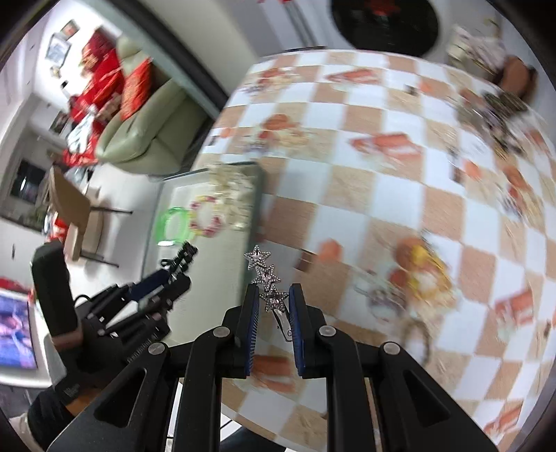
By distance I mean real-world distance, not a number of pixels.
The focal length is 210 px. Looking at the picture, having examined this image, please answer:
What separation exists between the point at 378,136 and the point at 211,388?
33.3 cm

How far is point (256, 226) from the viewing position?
29.1cm

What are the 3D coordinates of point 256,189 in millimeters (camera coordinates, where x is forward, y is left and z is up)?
(285, 22, 65)

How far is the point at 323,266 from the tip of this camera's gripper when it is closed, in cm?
13.6

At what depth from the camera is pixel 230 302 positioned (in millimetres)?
283

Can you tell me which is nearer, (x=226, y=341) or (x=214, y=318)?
(x=226, y=341)

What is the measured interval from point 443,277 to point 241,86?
0.536 meters

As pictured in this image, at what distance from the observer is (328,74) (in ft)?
1.051

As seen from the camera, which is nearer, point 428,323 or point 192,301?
point 428,323

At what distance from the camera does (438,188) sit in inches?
8.33

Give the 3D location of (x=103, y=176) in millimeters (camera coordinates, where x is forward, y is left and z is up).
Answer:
(2087, 2233, 805)

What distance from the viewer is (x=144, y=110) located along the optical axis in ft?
2.464

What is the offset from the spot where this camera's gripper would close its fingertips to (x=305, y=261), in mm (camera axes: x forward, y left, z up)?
(132, -40, 7)

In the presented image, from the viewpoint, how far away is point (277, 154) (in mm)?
319

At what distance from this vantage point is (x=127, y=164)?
1.120 metres

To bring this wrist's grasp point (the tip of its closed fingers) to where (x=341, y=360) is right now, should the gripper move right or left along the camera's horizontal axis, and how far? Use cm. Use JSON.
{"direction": "right", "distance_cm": 2.1}

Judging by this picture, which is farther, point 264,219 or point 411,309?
point 264,219

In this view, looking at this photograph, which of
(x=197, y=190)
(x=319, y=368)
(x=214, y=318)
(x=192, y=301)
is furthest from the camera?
(x=197, y=190)

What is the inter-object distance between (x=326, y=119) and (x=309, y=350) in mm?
335

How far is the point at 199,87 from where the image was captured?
2.629ft

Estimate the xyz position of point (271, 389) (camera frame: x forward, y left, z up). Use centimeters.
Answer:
(23.1, 0.1, -20.2)

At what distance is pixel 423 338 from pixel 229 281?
0.264m

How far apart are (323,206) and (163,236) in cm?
29.0

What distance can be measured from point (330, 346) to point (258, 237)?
23.6 cm

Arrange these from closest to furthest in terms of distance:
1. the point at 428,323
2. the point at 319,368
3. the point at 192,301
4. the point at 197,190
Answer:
the point at 319,368 < the point at 428,323 < the point at 192,301 < the point at 197,190

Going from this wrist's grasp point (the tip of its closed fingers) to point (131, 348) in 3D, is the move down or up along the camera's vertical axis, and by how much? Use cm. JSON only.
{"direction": "down", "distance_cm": 4.2}

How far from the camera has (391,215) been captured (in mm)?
232
